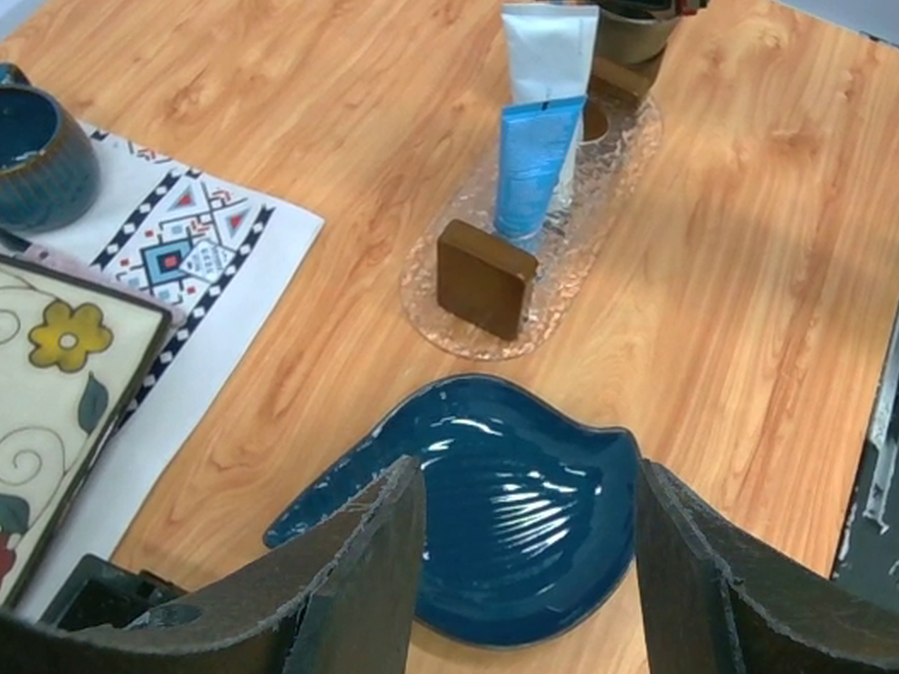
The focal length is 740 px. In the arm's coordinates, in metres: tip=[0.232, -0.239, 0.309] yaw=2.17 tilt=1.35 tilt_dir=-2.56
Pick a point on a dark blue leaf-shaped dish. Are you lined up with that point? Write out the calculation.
Dark blue leaf-shaped dish: at (529, 475)
Going straight down, the gripper lands at: (498, 646)
Error right in the picture: about 0.016 m
Error up in the picture: about 0.097 m
Picture right, in the arm's axes = (cos(yaw), sin(yaw)) = (cos(2.17), sin(2.17)) = (-0.564, 0.826)
Picture up, in the arm's axes = (-sin(yaw), cos(yaw)) = (-0.826, -0.564)
Move = error right * picture right + error up * picture up = 0.016 * (-0.564, 0.826) + 0.097 * (-0.826, -0.564) = (-0.089, -0.041) m
New position = tip + move = (0.232, -0.239) + (-0.089, -0.041) = (0.143, -0.280) m
Length of the move = sqrt((-0.089)^2 + (-0.041)^2) = 0.098 m
Lined up (within 0.02 m)? 0.098 >= 0.02, so no
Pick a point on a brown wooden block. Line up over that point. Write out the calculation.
Brown wooden block: at (483, 267)
Going straight down, the gripper lands at: (498, 646)
Error right in the picture: about -0.015 m
Error up in the picture: about 0.207 m
Picture right, in the arm's axes = (cos(yaw), sin(yaw)) = (cos(2.17), sin(2.17)) = (-0.564, 0.826)
Picture up, in the arm's axes = (-sin(yaw), cos(yaw)) = (-0.826, -0.564)
Move = error right * picture right + error up * picture up = -0.015 * (-0.564, 0.826) + 0.207 * (-0.826, -0.564) = (-0.163, -0.129) m
New position = tip + move = (0.232, -0.239) + (-0.163, -0.129) = (0.069, -0.368) m
Length of the move = sqrt((-0.163)^2 + (-0.129)^2) = 0.208 m
Already lined up (within 0.02 m)? 0.208 >= 0.02, so no
